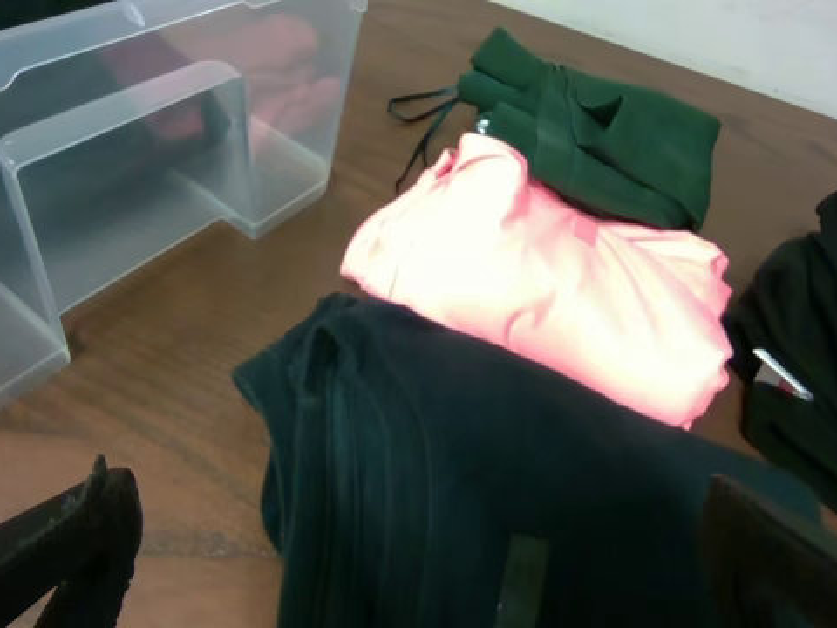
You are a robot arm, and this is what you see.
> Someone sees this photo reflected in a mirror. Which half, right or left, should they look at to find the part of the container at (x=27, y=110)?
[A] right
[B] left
A
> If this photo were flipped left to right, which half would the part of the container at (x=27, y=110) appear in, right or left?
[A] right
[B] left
A
